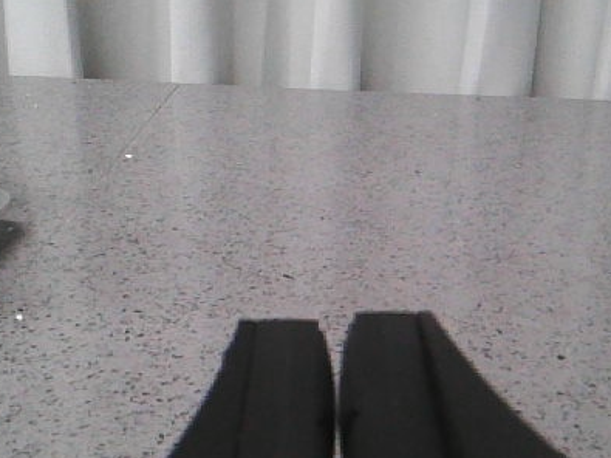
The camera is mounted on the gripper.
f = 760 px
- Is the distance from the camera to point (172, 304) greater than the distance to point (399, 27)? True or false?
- false
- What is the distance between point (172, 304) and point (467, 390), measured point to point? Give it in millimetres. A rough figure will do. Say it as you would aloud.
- two hundred sixty-eight millimetres
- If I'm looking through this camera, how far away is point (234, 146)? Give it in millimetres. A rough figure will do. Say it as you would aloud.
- five hundred forty-two millimetres
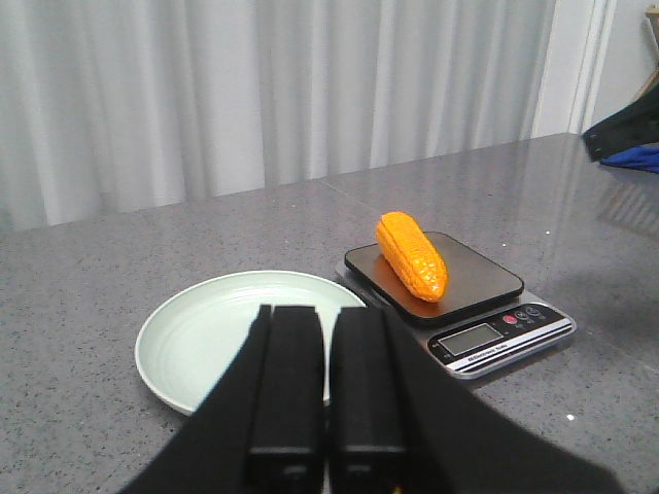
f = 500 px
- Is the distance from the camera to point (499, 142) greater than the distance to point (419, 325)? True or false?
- true
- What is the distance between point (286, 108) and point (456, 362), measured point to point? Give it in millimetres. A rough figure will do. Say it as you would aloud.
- five hundred forty-nine millimetres
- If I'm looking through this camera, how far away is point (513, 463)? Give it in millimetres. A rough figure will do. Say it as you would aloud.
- sixty-two millimetres
